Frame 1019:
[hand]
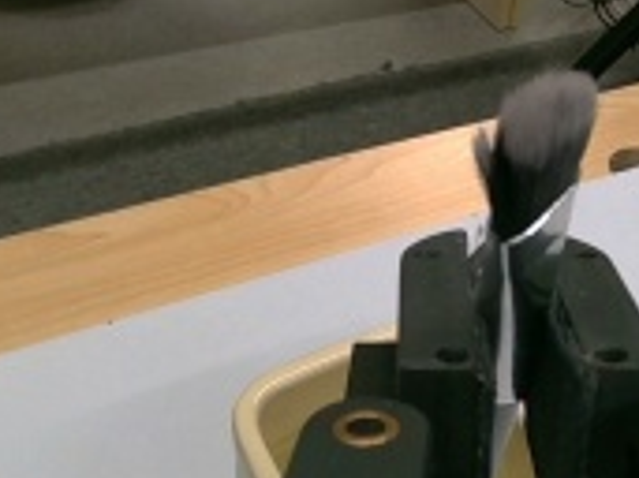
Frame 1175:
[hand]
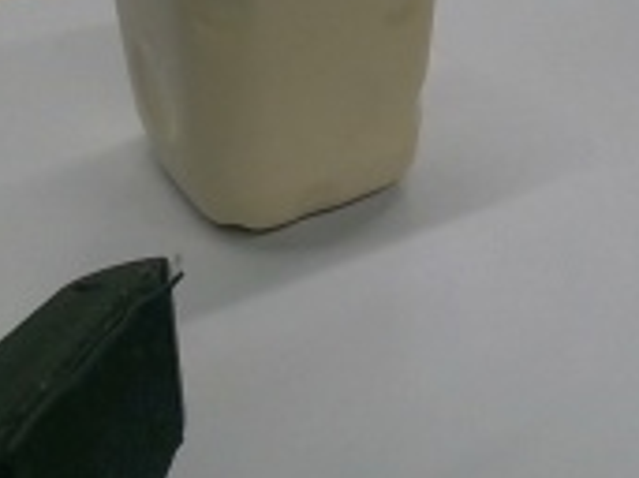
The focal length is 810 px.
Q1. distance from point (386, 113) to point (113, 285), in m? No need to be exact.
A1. 0.2

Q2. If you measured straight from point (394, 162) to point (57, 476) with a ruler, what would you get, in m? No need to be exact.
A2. 0.2

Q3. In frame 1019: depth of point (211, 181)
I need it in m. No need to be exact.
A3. 1.4

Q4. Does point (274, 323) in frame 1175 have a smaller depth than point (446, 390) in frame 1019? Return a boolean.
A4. False

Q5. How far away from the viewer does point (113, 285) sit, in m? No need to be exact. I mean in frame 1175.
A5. 0.1

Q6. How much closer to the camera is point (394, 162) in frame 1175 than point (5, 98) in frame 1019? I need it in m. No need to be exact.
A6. 1.2

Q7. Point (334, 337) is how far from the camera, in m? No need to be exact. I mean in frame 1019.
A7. 0.4

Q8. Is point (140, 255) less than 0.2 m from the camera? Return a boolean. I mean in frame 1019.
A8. False

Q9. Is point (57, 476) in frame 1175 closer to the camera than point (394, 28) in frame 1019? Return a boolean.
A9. True

